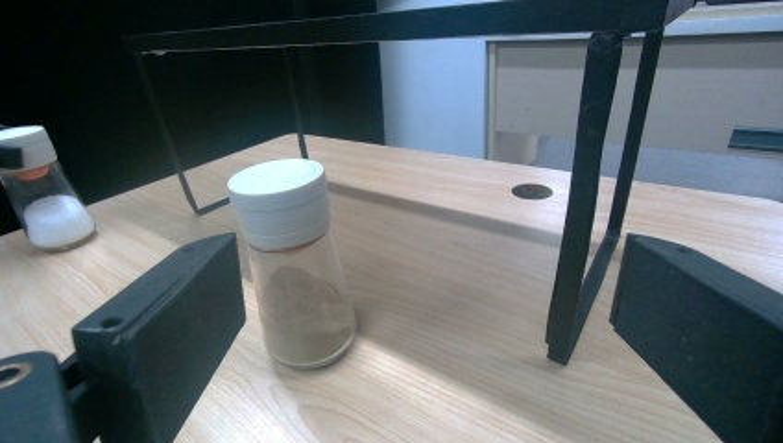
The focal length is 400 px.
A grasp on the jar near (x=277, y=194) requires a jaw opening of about 6.1 cm.
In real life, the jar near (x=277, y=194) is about 16.4 cm long.
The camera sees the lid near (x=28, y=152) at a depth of 51.5 cm.
